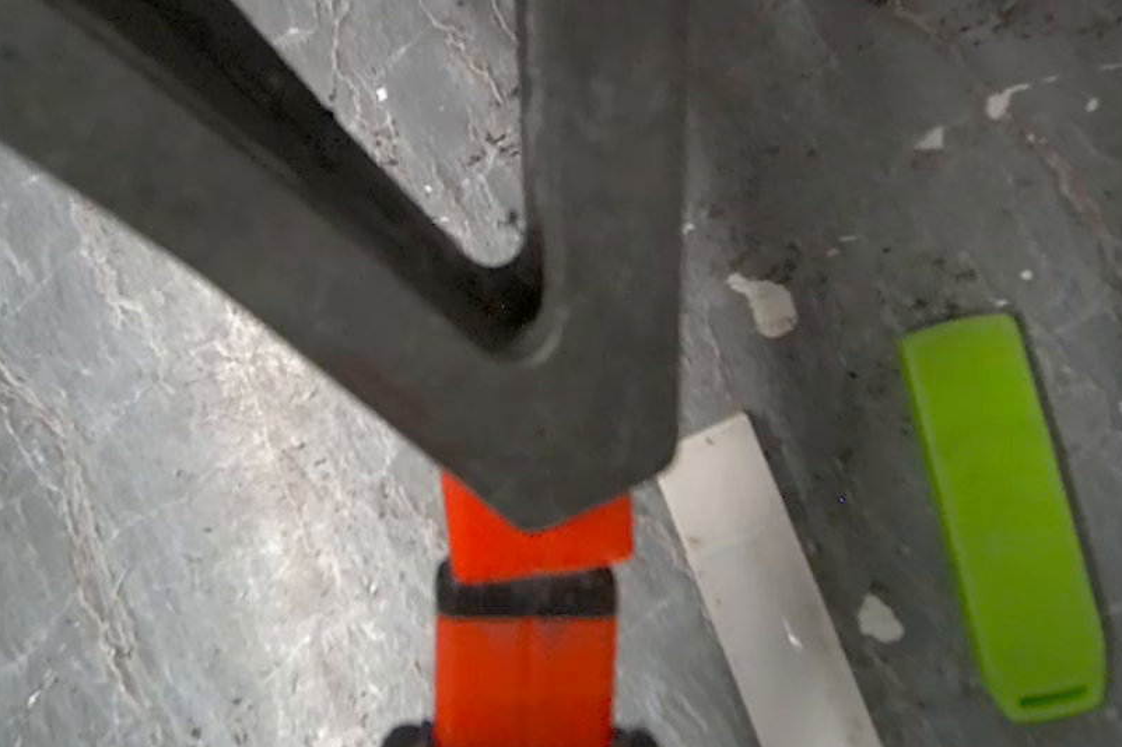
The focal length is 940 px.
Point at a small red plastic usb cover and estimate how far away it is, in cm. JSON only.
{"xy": [526, 588], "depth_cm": 8.7}
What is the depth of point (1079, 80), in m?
0.162
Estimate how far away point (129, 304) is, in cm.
18.1
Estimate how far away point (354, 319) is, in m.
0.071
